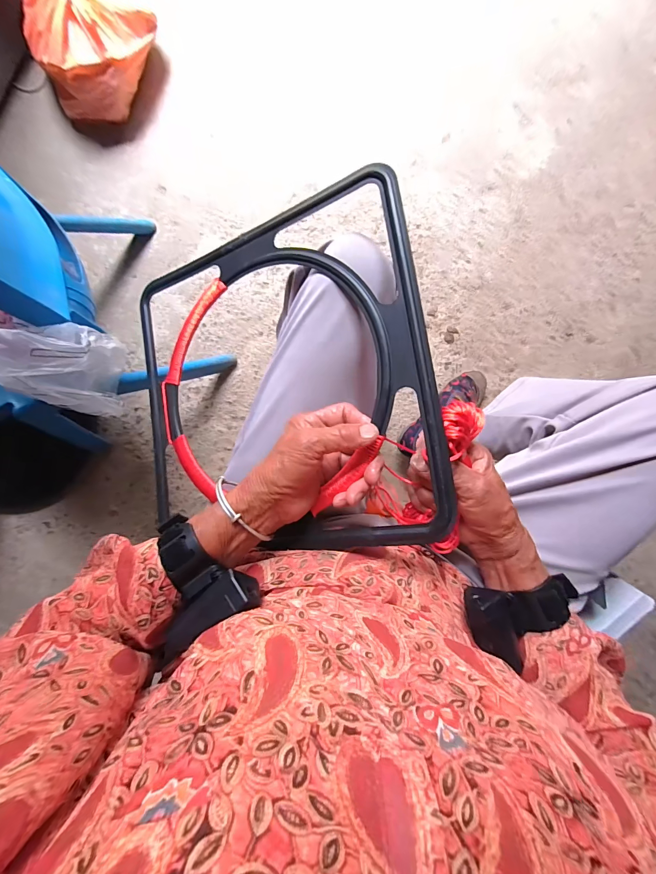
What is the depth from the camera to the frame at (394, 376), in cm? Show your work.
Edge pixels: (368, 165), (368, 547)
Actual size across the view ≈ 39.0 cm
Apparent size = 547 − 165 = 382 px
Focal length ≈ 340 px
Distance from the camera = focal length × actual size ÷ apparent size = 340 × 39.0 ÷ 382 = 34.7 cm
